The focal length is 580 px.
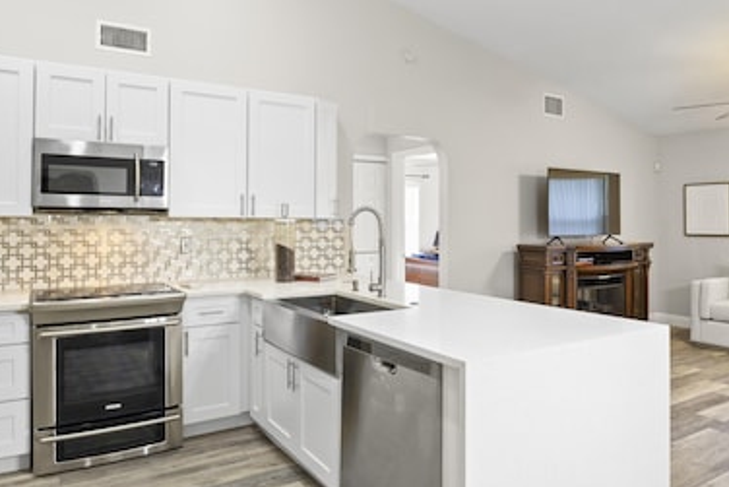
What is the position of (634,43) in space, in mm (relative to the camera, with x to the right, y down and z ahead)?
(2439, -1808, 5163)

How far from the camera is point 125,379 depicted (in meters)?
3.24

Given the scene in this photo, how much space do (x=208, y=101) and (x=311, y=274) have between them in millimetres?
1457

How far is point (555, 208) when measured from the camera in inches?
240

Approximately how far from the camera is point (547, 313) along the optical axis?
258 cm

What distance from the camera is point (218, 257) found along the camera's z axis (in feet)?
14.0

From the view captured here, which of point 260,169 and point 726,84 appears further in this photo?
point 726,84

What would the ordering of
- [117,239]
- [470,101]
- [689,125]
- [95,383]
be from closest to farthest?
[95,383] < [117,239] < [470,101] < [689,125]

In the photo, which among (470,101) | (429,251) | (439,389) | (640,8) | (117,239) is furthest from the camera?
(429,251)

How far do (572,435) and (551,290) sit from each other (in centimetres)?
396

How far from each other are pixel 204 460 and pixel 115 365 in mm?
728

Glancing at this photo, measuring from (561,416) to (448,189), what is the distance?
148 inches

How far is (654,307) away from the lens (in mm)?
7692

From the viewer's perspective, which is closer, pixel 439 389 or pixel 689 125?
pixel 439 389

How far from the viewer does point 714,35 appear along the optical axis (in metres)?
4.76

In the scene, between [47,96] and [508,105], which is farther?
[508,105]

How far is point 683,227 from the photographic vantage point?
7.36 meters

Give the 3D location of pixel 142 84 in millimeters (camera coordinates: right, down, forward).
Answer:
(-1405, -1009, 3592)

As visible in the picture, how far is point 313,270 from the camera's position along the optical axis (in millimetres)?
4689

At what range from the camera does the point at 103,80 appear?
3.47 metres

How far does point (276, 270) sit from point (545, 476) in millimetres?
2713

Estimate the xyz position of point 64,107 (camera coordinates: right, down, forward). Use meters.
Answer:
(-1.77, -0.81, 3.36)

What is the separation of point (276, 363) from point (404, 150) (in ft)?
16.7
